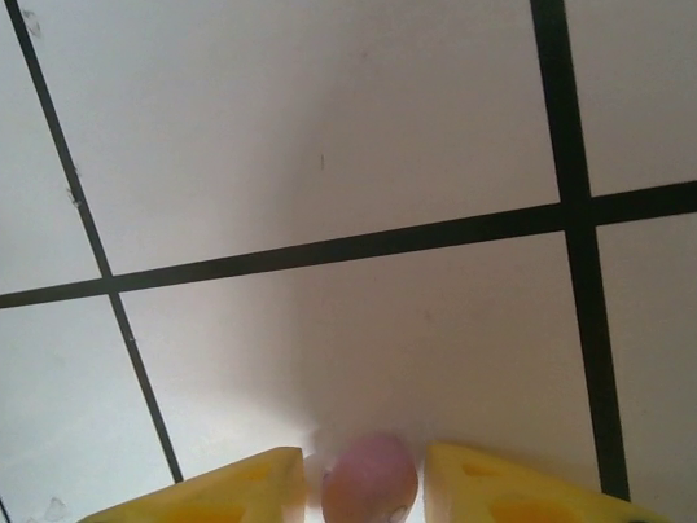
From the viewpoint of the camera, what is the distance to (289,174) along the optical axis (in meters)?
0.09

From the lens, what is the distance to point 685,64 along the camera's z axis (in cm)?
6.0

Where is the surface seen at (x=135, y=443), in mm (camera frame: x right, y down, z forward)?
(-55, 47, 131)

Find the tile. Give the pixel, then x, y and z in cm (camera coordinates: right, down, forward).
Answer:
[329, 122], at (-0.3, -2.2, 8.2)

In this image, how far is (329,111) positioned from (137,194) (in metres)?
0.05

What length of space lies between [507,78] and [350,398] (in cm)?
6.0

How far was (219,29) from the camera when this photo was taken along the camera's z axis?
3.41 inches

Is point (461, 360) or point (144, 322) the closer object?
point (461, 360)

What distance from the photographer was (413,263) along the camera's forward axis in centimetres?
8.2

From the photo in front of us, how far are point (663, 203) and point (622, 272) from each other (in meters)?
0.01

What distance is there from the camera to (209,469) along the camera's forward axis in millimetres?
120

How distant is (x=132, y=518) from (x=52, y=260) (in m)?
0.08

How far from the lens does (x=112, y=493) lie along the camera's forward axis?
143 millimetres

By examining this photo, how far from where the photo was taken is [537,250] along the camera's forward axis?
0.238 feet

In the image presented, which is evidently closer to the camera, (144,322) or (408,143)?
(408,143)

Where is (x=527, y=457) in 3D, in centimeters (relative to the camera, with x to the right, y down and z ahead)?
(2.9, 3.2, 8.2)

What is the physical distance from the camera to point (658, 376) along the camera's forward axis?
6.9 centimetres

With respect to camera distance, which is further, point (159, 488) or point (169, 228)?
point (159, 488)
